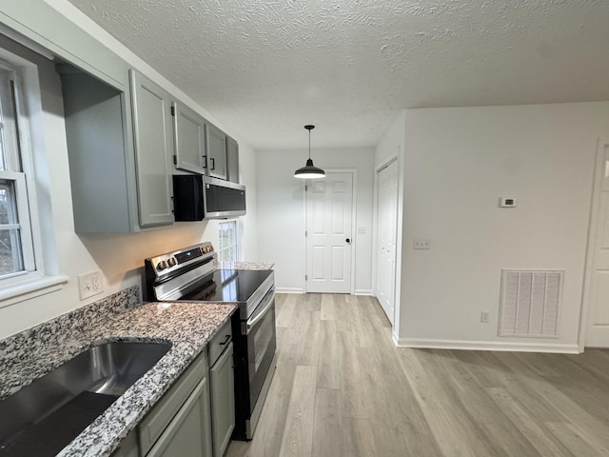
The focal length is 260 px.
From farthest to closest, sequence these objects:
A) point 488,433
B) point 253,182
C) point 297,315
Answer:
1. point 253,182
2. point 297,315
3. point 488,433

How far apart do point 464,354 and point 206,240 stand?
113 inches

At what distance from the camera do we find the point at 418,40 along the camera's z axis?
1.48 m

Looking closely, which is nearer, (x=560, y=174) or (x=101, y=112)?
(x=101, y=112)

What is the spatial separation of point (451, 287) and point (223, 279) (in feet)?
7.40

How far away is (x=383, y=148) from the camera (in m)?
3.47

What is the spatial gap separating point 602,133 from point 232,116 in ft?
11.7

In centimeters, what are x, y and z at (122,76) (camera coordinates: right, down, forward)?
(-86, -71, 121)

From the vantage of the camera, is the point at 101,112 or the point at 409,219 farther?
the point at 409,219

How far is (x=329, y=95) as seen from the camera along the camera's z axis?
220cm

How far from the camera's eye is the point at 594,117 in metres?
2.41

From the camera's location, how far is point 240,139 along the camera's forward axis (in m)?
3.52

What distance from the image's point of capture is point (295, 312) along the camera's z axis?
361 centimetres

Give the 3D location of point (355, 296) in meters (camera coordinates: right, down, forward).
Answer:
(0.84, 1.12, 4.25)

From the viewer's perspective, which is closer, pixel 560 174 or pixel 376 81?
pixel 376 81

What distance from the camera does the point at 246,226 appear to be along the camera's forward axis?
3822mm

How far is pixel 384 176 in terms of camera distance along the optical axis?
140 inches

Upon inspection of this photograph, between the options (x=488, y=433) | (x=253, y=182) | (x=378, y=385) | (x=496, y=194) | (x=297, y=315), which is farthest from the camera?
(x=253, y=182)

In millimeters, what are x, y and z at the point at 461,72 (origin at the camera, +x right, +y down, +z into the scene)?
(1126, -1113, 1847)

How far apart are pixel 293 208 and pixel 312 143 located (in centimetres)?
109

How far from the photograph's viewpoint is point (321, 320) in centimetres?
337

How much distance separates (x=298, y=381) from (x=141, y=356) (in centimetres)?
141

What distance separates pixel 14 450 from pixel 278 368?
5.82 feet
